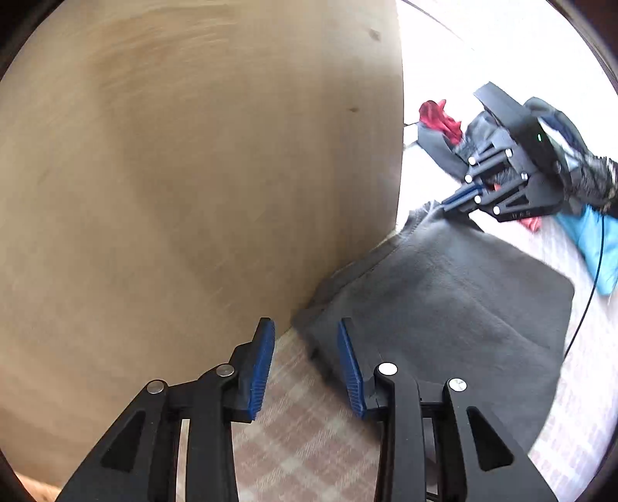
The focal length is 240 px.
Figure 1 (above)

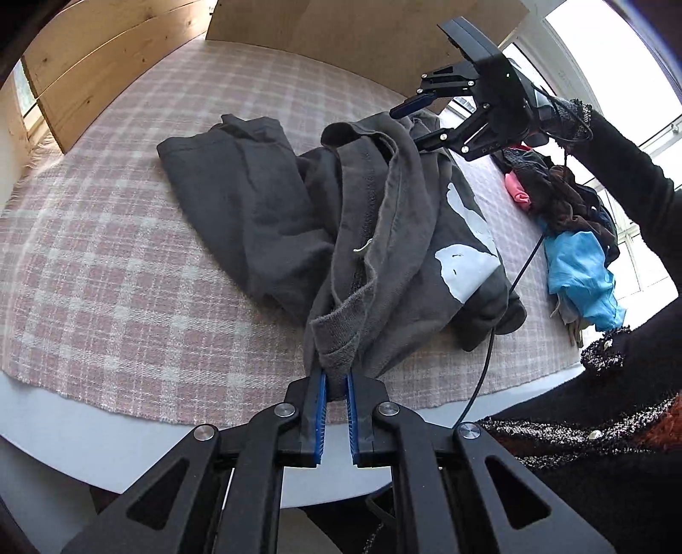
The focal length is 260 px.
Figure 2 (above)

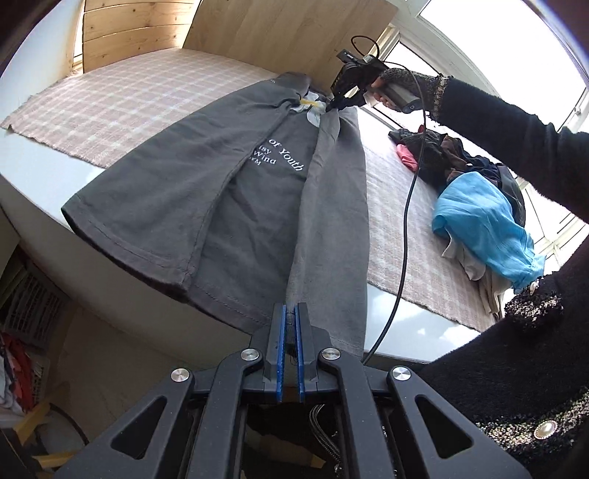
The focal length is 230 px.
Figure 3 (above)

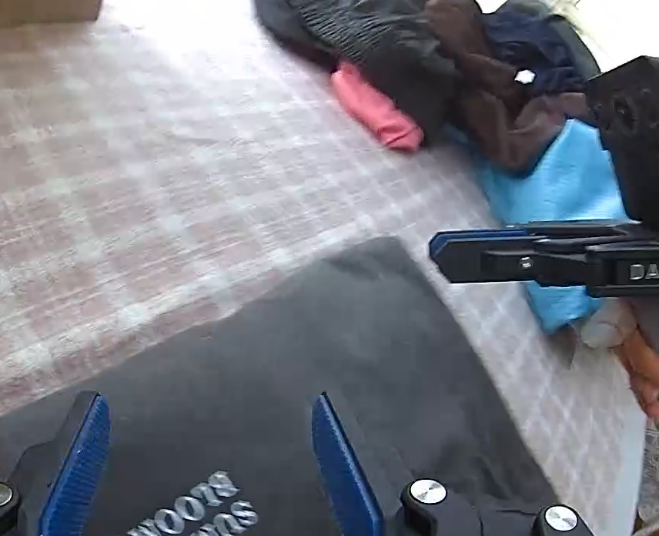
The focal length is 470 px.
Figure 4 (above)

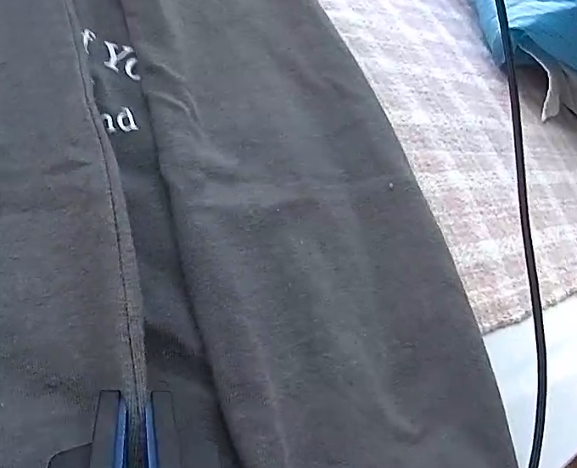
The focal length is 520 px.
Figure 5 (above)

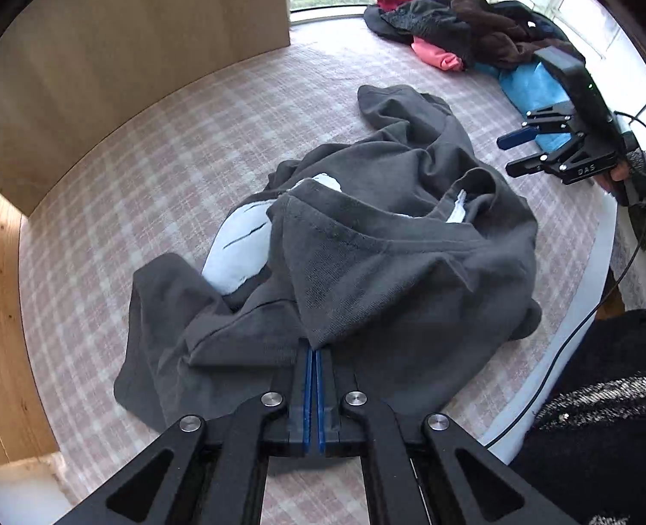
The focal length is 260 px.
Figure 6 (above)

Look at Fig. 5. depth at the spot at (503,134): 0.266 m
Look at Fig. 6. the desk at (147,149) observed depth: 0.264 m
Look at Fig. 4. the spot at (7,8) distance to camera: 0.225 m
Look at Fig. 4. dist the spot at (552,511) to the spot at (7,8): 0.363 m
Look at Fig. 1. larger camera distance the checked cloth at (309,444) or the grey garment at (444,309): The grey garment
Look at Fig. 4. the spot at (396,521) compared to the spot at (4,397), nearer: The spot at (396,521)
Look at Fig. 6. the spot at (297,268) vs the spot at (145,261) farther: The spot at (145,261)
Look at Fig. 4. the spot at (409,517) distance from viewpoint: 0.077 m
